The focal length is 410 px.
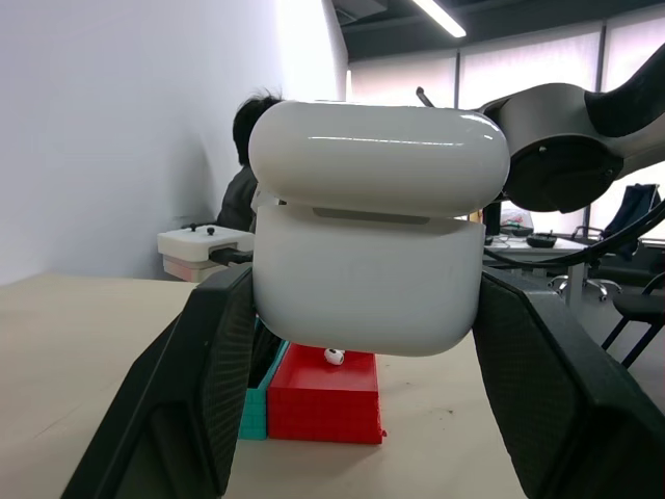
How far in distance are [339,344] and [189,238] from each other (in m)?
0.78

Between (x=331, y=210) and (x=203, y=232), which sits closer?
(x=331, y=210)

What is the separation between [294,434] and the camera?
26.5cm

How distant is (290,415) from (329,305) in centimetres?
20.2

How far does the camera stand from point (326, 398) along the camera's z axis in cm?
25.8

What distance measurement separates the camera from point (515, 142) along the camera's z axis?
266mm

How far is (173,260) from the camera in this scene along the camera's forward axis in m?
0.83

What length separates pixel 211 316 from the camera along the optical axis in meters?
0.07

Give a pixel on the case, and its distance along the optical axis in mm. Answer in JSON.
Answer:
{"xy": [369, 225], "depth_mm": 85}

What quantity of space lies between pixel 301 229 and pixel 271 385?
0.675 ft

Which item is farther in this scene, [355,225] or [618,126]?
[618,126]

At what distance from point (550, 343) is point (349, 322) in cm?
3.8

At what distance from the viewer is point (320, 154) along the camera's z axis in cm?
7.6

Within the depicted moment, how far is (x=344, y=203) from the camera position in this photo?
0.269 ft

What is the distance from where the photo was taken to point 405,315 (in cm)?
8.5

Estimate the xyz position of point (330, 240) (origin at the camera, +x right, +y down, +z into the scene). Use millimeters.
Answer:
(0, -2, 85)

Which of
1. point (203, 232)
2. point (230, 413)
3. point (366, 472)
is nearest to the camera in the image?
point (230, 413)

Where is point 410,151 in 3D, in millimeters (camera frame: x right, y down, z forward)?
(15, -18, 76)
